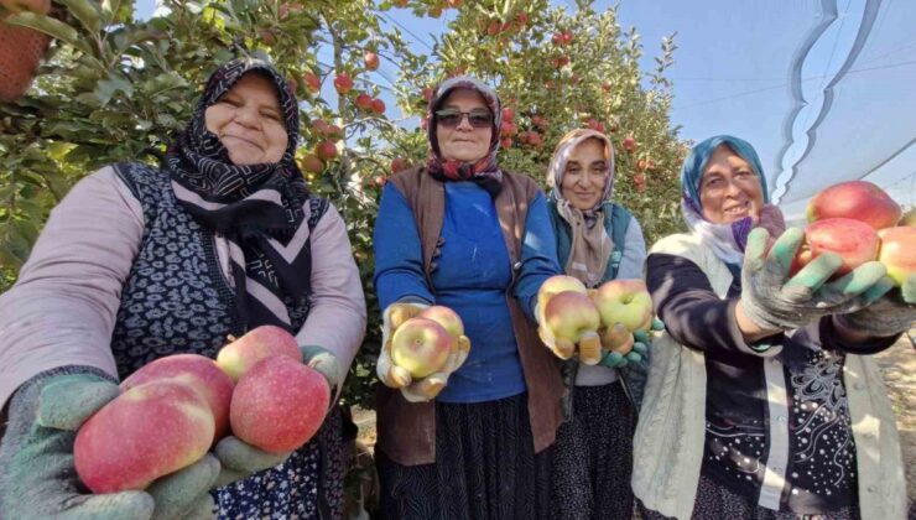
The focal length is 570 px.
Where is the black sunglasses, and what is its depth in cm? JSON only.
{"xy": [457, 118], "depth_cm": 117.4}
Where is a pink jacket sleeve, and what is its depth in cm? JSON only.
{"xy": [334, 292], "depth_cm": 93.9}
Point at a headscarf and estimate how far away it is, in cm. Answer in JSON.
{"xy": [249, 202], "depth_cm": 88.4}
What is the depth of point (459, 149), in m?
1.164
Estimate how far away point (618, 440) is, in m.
1.266
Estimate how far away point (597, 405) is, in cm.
125.3
